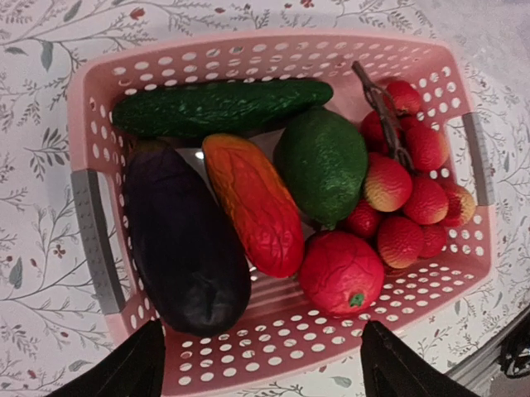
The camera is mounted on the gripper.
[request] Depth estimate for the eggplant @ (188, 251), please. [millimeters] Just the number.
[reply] 151
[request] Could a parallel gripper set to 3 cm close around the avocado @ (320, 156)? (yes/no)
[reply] no
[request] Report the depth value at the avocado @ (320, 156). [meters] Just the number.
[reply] 0.176
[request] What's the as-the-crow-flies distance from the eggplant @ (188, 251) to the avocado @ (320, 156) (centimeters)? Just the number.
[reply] 9.9
